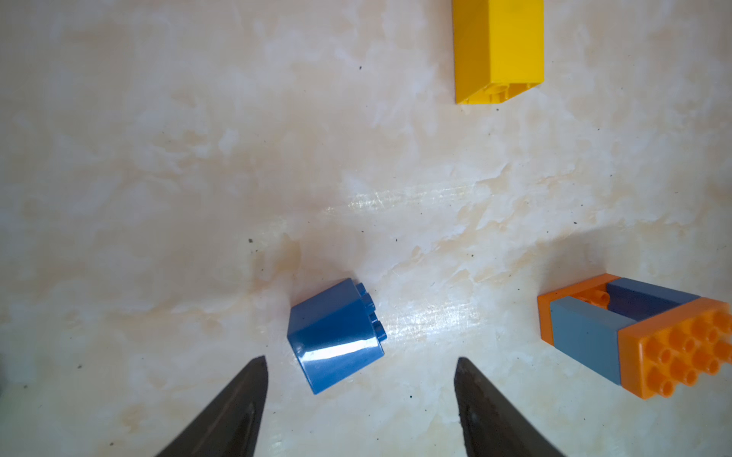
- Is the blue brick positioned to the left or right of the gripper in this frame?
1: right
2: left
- 2
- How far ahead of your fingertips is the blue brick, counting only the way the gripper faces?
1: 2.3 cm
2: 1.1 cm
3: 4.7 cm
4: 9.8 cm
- 1
